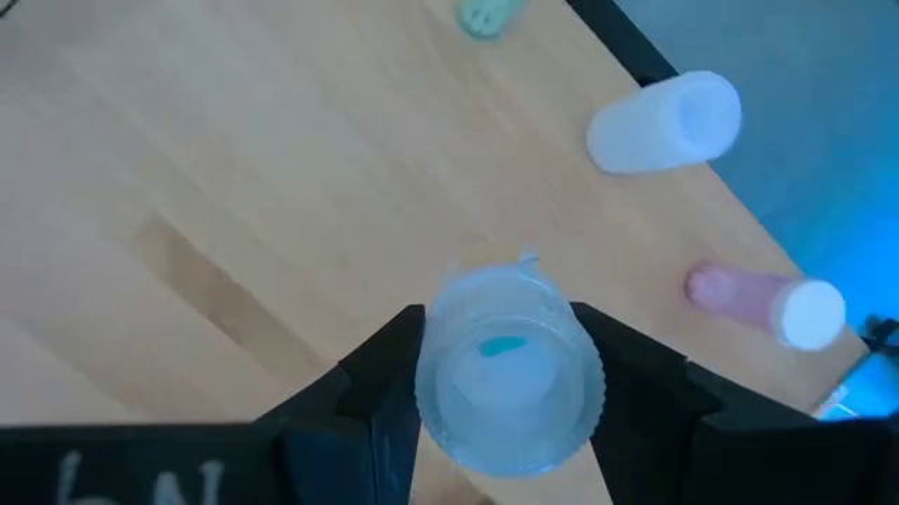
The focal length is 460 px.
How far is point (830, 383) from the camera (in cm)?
24.9
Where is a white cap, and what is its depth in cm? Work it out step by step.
Location: (809, 303)
Endpoints: (771, 314), (844, 314)
Size in the image = 844 - 771 = 73 px
Physical size ~ 2.8 cm
Distance = focal length * physical size / size in the image = 460 * 2.8 / 73 = 17.6 cm
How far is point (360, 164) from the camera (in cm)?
20.5
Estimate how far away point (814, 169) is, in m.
1.322
